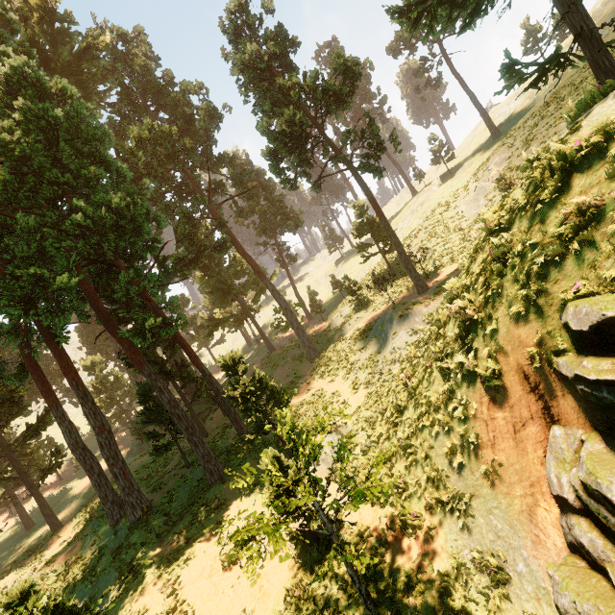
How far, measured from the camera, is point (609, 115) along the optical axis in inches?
199

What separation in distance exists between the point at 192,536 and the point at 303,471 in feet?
24.2

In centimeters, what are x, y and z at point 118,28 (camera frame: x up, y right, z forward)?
(2584, -1748, 2847)

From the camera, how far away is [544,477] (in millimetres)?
6059

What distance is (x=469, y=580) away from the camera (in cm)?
689

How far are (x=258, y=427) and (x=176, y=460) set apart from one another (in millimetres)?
11472

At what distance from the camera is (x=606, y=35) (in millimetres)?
28969

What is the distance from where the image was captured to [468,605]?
21.5 ft

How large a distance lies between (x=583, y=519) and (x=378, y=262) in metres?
35.3

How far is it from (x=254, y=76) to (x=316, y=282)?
1842 inches

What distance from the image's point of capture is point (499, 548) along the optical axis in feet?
21.8

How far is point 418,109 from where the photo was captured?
76.2 metres

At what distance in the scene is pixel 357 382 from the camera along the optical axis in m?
18.9

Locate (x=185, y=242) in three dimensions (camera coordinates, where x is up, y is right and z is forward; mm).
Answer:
(5020, -9407, 23797)

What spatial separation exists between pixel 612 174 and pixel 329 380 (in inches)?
762

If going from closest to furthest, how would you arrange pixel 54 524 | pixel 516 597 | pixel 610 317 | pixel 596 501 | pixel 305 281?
1. pixel 610 317
2. pixel 596 501
3. pixel 516 597
4. pixel 54 524
5. pixel 305 281

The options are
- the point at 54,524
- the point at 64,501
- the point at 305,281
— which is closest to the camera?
the point at 54,524

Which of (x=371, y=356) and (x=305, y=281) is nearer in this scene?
(x=371, y=356)

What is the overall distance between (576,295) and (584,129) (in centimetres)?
304

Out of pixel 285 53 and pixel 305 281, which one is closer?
pixel 285 53

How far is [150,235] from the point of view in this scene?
1919 centimetres

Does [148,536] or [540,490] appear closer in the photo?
[540,490]

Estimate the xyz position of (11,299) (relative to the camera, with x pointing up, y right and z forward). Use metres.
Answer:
(0.36, -13.06, 13.55)
